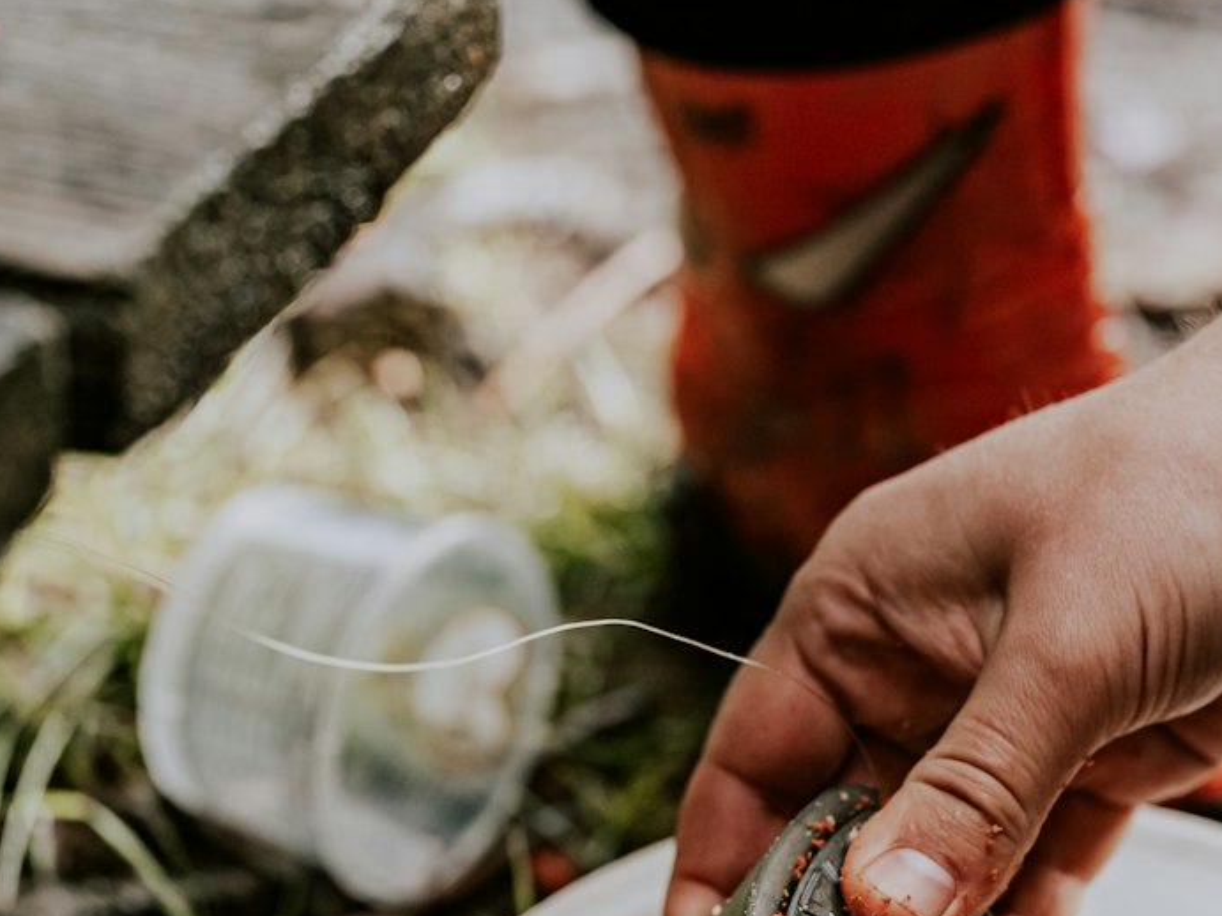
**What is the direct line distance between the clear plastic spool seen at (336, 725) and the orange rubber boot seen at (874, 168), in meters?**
Straight line: 0.193 m.

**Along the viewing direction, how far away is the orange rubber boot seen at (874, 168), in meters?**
Estimated at 0.914 m.

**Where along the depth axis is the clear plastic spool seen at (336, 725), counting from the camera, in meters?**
Its depth is about 0.916 m.

